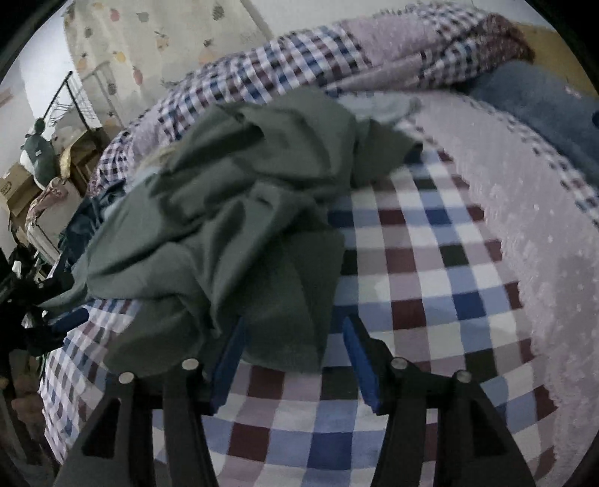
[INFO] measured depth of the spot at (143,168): 46cm.
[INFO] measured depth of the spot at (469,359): 11cm.
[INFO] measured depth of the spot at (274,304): 14cm.
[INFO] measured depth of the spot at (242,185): 21cm.
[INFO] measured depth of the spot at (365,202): 22cm.
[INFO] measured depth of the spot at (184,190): 22cm.
